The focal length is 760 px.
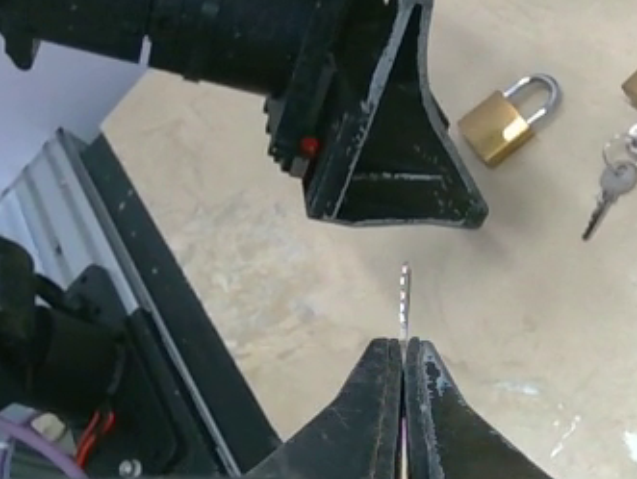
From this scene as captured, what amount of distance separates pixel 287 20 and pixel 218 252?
25.8 cm

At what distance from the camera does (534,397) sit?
34.1 centimetres

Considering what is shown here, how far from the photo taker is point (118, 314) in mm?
552

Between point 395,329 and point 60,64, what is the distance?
0.45 m

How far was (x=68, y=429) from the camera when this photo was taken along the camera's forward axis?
0.53 metres

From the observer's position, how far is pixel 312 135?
0.32 m

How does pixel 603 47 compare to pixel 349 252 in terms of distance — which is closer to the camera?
pixel 603 47

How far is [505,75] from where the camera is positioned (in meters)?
0.44

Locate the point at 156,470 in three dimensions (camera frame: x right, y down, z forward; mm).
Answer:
(-95, 137, 458)

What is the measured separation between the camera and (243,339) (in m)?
0.48

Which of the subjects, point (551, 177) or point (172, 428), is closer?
point (551, 177)

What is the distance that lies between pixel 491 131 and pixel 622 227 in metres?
0.10

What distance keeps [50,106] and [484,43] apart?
1.410 feet

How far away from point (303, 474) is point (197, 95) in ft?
1.89

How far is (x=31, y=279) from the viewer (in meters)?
0.47

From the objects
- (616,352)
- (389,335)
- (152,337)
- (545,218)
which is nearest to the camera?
(616,352)

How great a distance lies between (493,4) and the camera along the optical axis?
469 millimetres

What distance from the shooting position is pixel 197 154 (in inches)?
23.43

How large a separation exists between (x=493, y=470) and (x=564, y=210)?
314 mm

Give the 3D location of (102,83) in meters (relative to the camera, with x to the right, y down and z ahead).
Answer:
(-0.195, -0.142, 0.727)

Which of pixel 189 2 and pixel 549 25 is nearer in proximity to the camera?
pixel 189 2

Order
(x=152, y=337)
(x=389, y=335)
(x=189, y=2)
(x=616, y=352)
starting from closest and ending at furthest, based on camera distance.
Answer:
(x=189, y=2)
(x=616, y=352)
(x=389, y=335)
(x=152, y=337)

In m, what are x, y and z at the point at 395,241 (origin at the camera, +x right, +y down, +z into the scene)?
(0.045, 0.001, 0.435)
